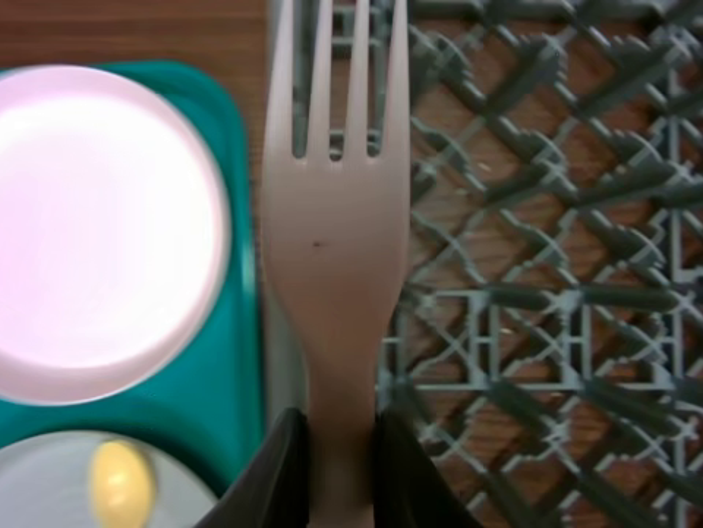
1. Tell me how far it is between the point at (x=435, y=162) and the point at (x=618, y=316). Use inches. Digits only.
5.4
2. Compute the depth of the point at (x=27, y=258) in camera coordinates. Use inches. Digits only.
10.6
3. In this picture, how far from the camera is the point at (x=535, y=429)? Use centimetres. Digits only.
27.4
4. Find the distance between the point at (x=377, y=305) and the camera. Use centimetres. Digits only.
8.9
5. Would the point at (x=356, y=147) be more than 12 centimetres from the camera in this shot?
no
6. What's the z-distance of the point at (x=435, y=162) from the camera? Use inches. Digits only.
10.9
